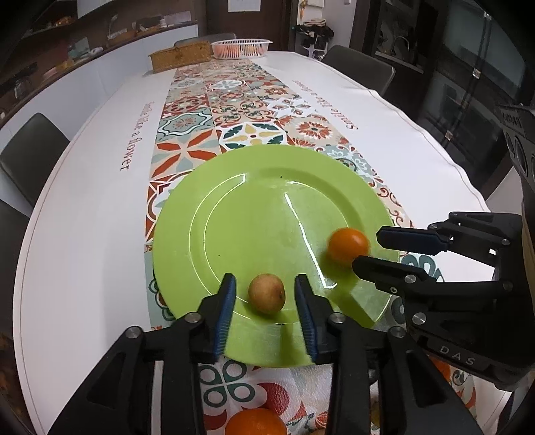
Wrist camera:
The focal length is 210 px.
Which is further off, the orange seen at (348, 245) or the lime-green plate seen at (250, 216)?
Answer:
The lime-green plate is further.
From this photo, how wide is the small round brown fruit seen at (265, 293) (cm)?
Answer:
I'd estimate 2.5 cm.
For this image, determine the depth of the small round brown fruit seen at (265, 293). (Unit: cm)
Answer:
The small round brown fruit seen at (265, 293) sits about 13.0 cm away.
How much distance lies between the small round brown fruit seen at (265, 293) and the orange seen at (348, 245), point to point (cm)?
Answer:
7.2 cm
